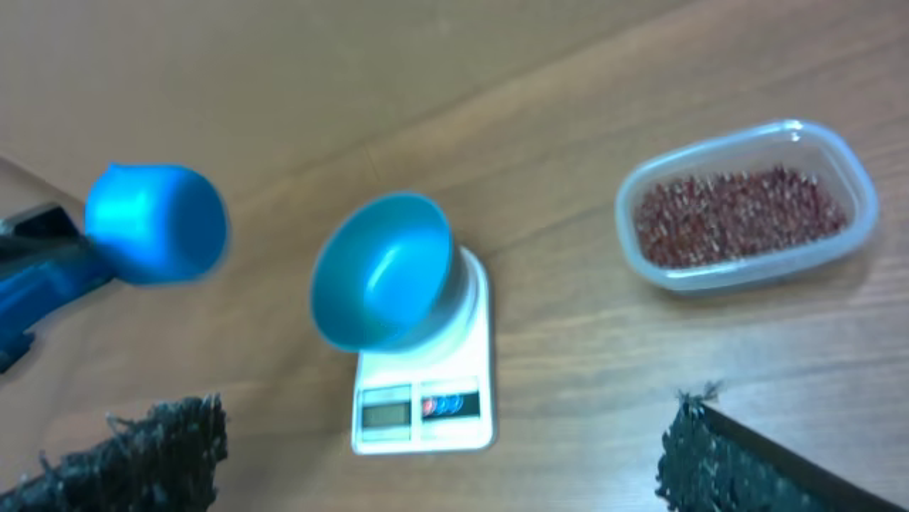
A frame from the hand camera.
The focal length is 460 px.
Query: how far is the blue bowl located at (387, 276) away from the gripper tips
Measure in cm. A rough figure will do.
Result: 43
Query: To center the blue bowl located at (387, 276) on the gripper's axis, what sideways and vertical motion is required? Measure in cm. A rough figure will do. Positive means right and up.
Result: (-7, -17)
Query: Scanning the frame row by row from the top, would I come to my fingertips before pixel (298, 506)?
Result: yes
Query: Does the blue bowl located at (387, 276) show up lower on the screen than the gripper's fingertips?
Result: no
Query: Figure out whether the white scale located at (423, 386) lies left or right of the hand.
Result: left
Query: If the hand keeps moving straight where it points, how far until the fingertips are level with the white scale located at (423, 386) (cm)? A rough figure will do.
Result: 29
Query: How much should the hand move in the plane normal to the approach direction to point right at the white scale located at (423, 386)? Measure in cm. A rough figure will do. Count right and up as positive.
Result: (-3, -24)
